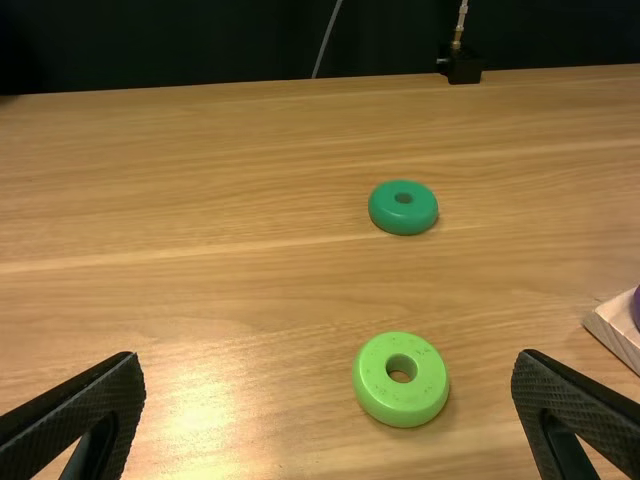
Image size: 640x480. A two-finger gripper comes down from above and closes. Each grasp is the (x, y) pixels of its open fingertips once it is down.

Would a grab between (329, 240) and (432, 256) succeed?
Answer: No

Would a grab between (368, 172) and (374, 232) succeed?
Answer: No

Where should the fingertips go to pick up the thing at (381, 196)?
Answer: [[355, 205], [449, 219]]

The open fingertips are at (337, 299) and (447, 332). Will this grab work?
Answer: No

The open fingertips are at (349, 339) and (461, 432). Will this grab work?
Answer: Yes

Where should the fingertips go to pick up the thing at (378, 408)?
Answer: [[335, 364], [463, 406]]

